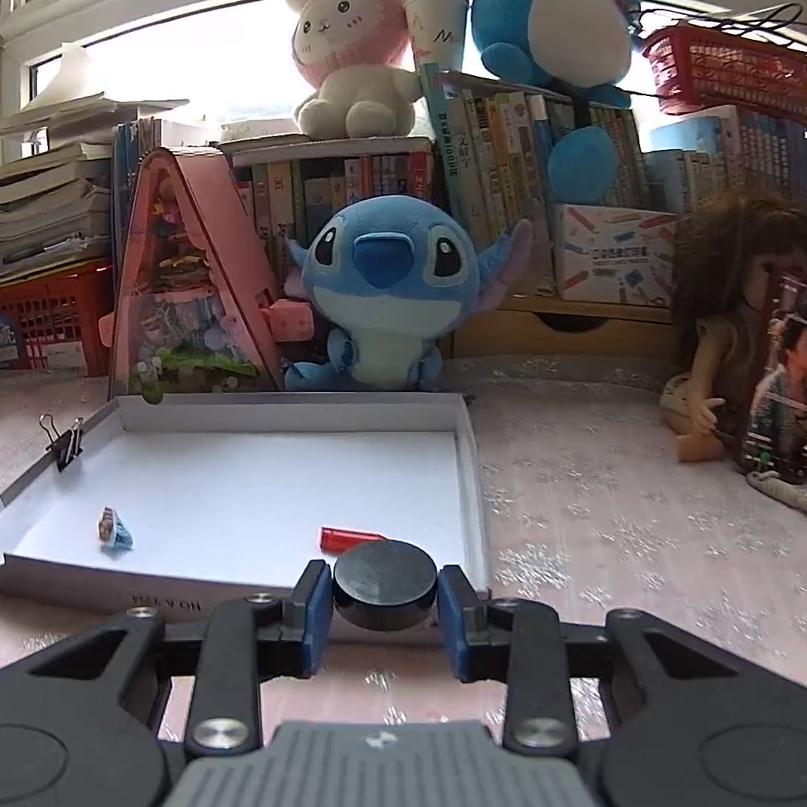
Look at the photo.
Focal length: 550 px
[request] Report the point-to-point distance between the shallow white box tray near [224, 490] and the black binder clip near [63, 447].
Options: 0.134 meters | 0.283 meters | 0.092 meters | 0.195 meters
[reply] 0.134 meters
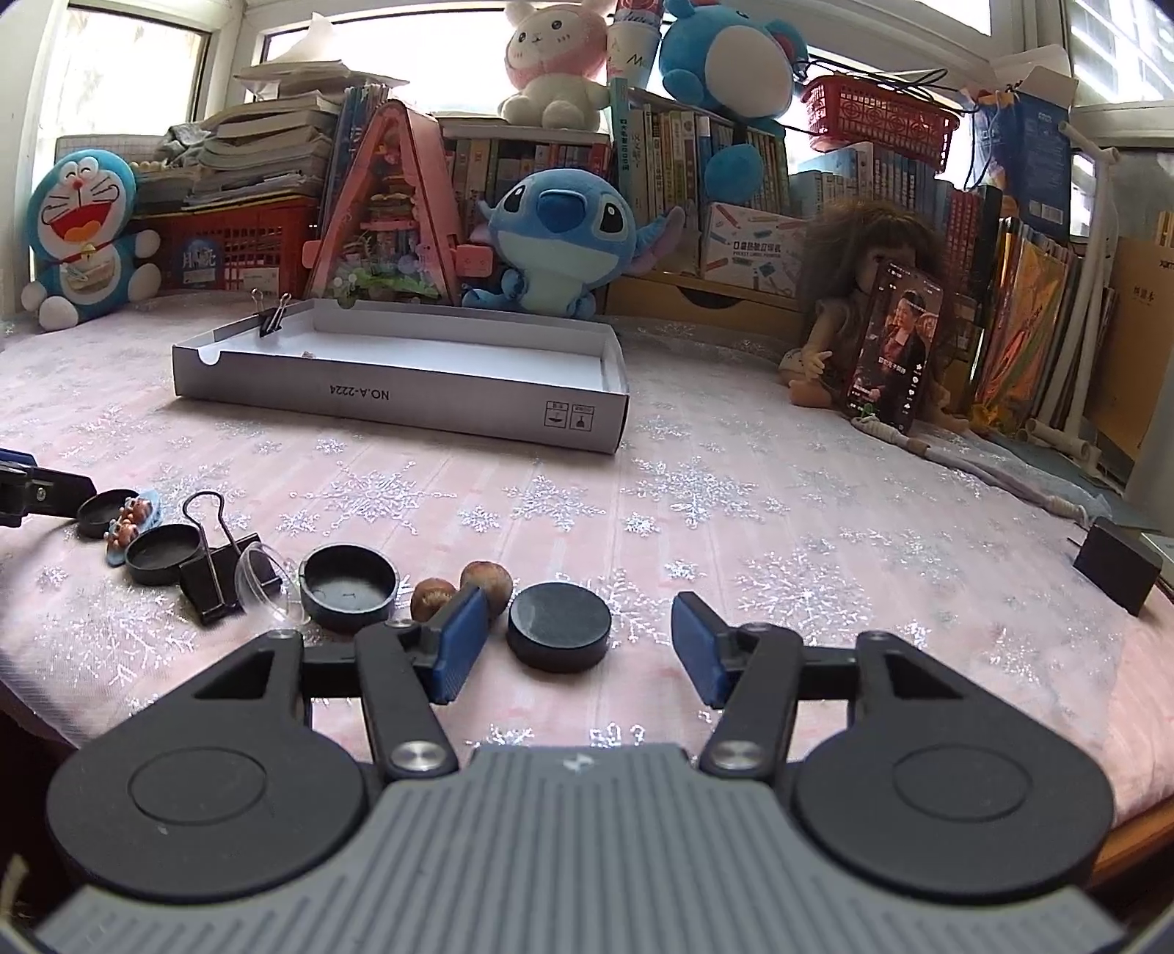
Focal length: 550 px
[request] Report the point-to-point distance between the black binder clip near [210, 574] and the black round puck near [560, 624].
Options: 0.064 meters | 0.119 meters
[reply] 0.119 meters
